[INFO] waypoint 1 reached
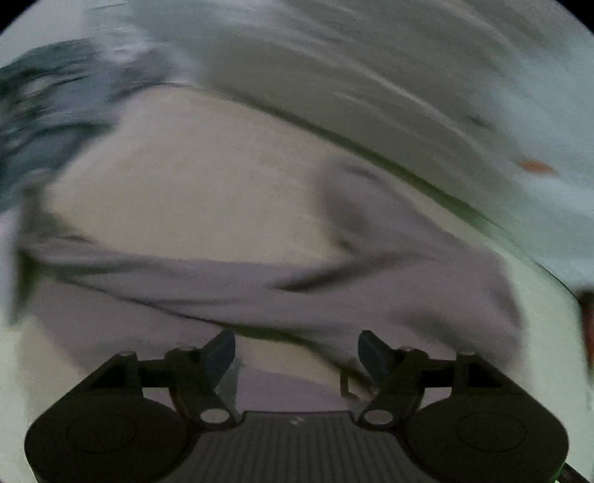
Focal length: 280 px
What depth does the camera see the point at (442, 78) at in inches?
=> 9.1
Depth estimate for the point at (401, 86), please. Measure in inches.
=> 10.4
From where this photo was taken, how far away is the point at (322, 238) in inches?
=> 10.7
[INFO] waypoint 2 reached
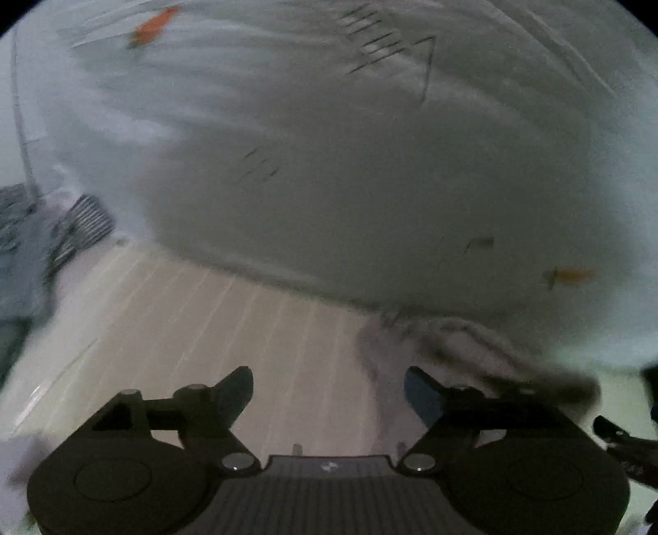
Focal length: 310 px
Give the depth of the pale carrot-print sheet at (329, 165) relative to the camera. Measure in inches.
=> 9.7
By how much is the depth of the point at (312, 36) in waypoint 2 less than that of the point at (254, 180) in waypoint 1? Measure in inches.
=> 5.0
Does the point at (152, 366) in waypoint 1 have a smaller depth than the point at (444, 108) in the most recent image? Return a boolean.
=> true
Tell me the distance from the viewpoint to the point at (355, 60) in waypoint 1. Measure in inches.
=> 10.1
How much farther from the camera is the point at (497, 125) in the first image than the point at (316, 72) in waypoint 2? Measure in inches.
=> 2.4
